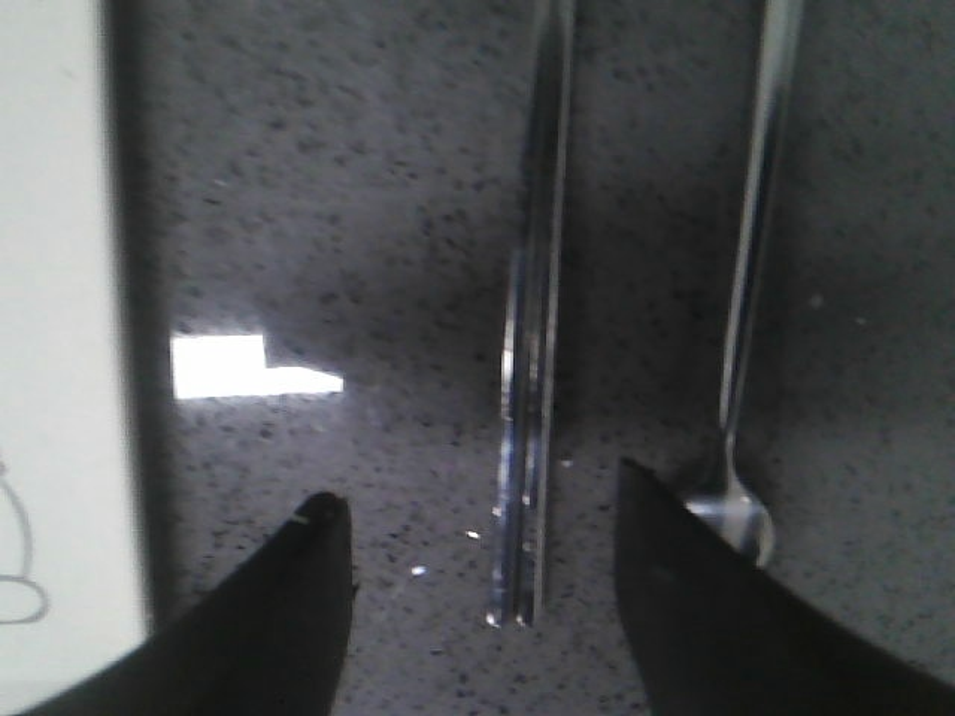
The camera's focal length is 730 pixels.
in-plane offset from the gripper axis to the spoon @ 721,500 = right: 6.0 centimetres; down: 3.4 centimetres
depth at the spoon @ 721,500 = 19.0 centimetres
